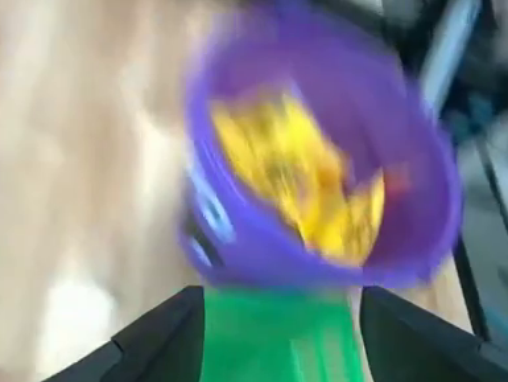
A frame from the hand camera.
1. Is the purple bucket @ (283, 45) beyond where the jaws end up after a 8cm advance along their pointing direction? Yes or no?
yes
2. Before grasping, in my camera's picture, do I need to go up or down to point straight at the purple bucket @ (283, 45)?
up
